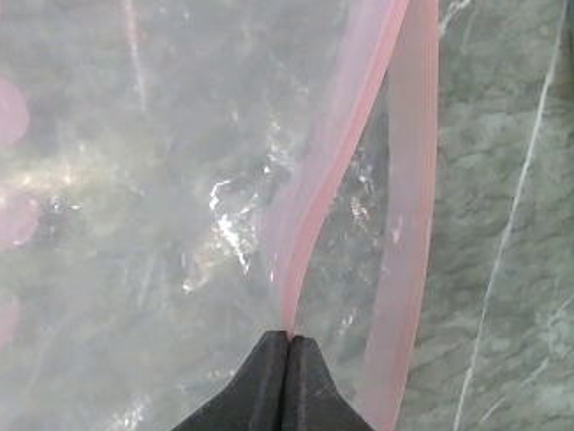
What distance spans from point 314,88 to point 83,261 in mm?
126

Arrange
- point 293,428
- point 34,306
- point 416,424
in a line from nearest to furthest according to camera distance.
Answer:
1. point 293,428
2. point 34,306
3. point 416,424

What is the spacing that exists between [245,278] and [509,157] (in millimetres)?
139

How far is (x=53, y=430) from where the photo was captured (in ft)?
0.967

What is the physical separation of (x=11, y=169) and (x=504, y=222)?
223 millimetres

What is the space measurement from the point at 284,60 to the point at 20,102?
11.3 centimetres

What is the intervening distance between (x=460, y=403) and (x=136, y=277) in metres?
0.163

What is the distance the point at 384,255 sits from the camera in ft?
1.042

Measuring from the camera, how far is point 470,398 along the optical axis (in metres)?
0.324

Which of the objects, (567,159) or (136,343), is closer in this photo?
(136,343)

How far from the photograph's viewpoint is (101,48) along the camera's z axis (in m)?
0.301

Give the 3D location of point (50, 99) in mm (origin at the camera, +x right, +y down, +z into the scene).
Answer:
(-99, -48, 298)

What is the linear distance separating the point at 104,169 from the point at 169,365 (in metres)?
0.089

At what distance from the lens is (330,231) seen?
0.315 meters

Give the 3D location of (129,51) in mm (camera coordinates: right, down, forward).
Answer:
(-67, -69, 303)

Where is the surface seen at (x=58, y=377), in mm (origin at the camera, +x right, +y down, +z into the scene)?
(-98, 70, 296)

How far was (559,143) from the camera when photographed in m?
0.332

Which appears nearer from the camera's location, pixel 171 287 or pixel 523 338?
pixel 171 287

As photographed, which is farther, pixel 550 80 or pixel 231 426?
pixel 550 80

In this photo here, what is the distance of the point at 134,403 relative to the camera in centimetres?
30.0

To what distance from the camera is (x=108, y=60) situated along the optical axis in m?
0.302

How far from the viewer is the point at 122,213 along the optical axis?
0.988 feet

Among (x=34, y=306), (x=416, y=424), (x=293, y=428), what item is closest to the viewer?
(x=293, y=428)
